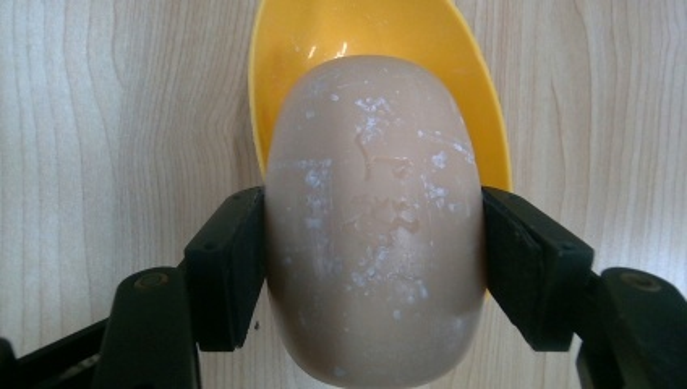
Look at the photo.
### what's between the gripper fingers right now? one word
Egg

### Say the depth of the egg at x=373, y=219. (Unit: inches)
2.9in

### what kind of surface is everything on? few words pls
Light wood-grain tabletop

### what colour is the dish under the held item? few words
Bright orange-yellow

